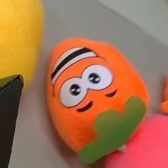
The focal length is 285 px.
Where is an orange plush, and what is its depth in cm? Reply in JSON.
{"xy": [93, 99], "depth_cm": 17.2}
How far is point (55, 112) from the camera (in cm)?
18.2
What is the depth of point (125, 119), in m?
0.163
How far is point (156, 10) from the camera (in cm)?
40.6
